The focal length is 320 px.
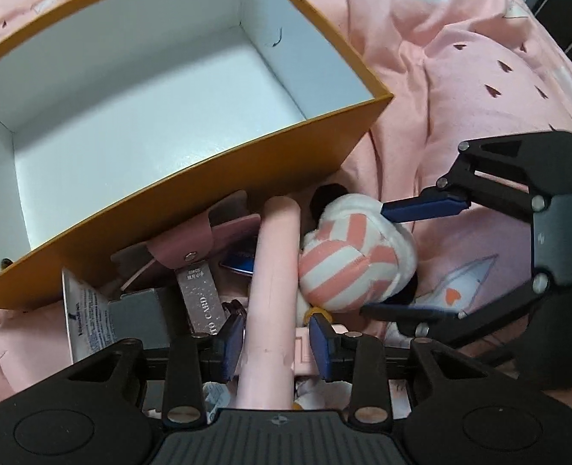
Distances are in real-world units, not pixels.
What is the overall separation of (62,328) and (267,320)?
15.6 centimetres

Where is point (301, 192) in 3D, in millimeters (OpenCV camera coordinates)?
(14, -36, 283)

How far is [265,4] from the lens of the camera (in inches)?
9.64

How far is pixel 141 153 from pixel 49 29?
0.523 ft

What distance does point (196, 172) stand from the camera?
0.15 m

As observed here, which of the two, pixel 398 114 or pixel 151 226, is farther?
pixel 398 114

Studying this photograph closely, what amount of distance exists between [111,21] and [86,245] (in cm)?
22.6

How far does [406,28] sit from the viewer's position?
0.27 m

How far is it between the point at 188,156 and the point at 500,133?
262 mm

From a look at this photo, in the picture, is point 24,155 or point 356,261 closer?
point 356,261

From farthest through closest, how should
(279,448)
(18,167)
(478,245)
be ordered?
(18,167)
(478,245)
(279,448)

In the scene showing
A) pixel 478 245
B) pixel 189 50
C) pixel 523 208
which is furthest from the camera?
pixel 189 50

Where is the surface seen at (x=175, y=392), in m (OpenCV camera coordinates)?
(-0.026, 0.038, 0.066)

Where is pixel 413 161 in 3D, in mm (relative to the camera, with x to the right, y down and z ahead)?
(113, -64, 264)

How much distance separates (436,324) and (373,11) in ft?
0.96

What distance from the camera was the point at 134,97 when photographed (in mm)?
283

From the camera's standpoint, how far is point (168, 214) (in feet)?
0.59

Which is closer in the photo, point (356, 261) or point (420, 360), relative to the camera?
point (420, 360)

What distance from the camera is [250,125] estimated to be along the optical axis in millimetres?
287

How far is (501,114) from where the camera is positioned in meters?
0.20

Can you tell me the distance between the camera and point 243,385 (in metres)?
0.14

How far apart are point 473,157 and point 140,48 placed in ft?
1.07

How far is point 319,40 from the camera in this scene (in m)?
0.21
